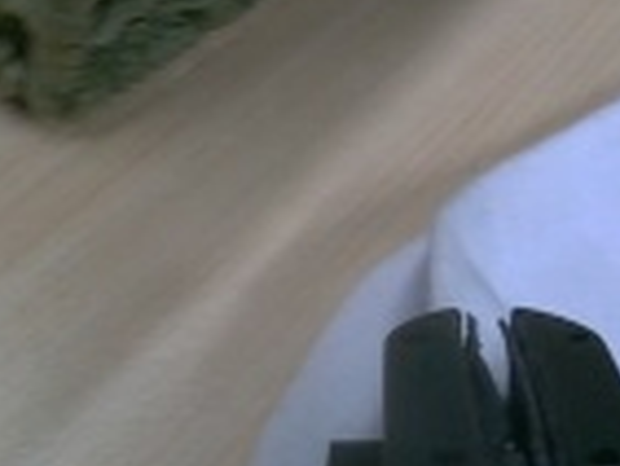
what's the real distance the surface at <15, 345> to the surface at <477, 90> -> 93 mm
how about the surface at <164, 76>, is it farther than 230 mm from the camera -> Nope
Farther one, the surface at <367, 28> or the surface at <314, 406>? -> The surface at <367, 28>
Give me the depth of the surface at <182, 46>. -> 146 mm
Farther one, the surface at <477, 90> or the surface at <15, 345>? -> The surface at <477, 90>
